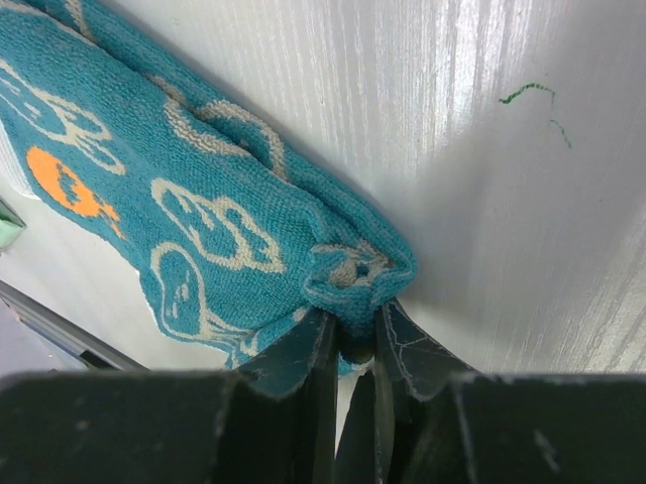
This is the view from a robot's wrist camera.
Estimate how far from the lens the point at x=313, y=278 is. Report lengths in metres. That's 0.133 metres.
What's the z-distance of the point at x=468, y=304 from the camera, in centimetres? Close to 13.3 centimetres.
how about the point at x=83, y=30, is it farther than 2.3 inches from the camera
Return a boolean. true
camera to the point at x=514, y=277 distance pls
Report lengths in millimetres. I'd estimate 117 millimetres.
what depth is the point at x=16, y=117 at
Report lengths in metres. Approximately 0.195 metres.
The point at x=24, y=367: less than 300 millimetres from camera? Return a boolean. false
